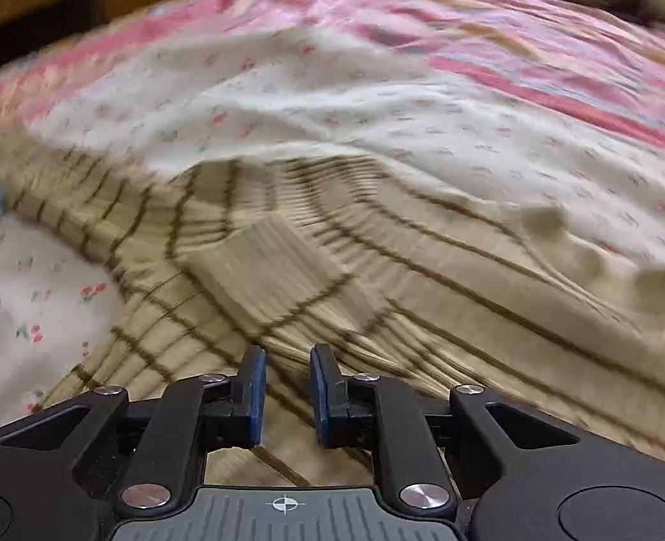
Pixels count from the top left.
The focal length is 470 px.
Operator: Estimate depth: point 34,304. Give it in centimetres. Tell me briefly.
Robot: About 22.9 cm.
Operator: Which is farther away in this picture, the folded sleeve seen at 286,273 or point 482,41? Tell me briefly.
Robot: Point 482,41, it's more distant.
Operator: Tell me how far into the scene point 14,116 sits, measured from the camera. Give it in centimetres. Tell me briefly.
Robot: I'd estimate 43.7 cm.
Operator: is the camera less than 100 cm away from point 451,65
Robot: Yes
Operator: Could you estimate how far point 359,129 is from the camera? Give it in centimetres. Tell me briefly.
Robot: Around 37.7 cm.
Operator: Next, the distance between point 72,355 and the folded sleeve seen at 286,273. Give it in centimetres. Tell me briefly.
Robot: They're about 11.6 cm apart.
